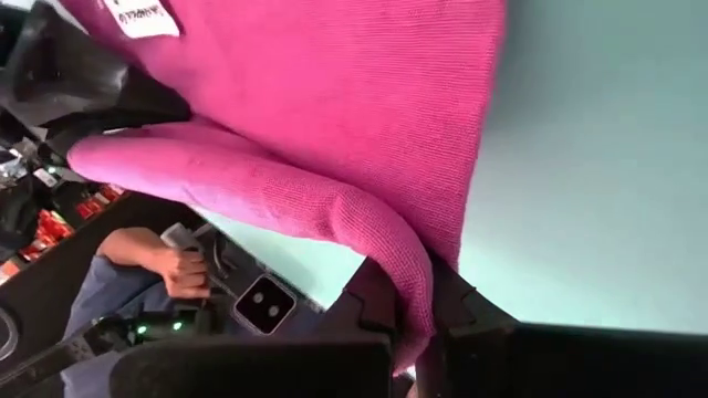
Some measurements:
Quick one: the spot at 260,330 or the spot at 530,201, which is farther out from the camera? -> spot at 260,330
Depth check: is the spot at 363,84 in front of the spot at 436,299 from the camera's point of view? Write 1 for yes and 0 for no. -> 0
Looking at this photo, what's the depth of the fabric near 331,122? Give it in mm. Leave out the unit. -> 137
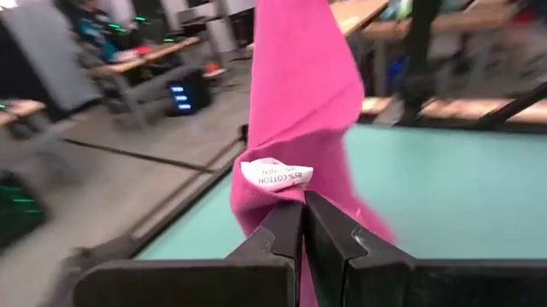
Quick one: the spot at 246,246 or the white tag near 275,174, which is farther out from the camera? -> white tag near 275,174
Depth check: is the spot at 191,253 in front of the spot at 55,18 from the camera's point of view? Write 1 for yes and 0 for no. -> 1
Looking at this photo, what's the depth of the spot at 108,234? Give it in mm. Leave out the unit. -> 1858
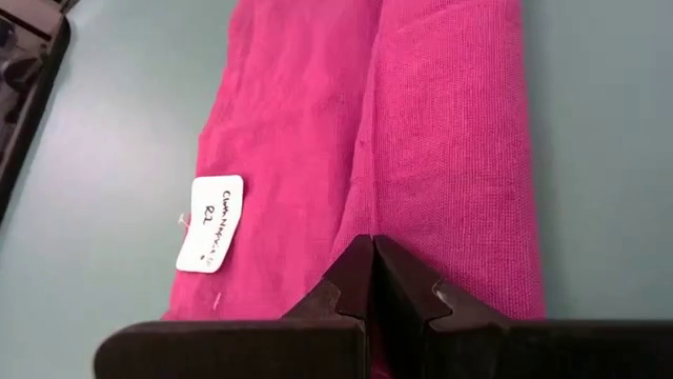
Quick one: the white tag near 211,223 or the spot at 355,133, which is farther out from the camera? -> white tag near 211,223
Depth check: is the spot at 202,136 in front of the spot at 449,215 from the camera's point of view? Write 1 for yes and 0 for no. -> 0
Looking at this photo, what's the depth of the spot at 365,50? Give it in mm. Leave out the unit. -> 149
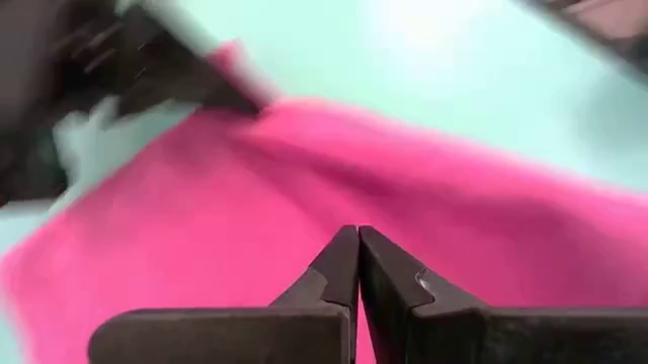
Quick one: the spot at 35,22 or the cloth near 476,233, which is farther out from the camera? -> cloth near 476,233
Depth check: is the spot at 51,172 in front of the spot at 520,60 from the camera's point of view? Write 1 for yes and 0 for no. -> 1
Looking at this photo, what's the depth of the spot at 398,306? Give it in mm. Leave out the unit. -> 66
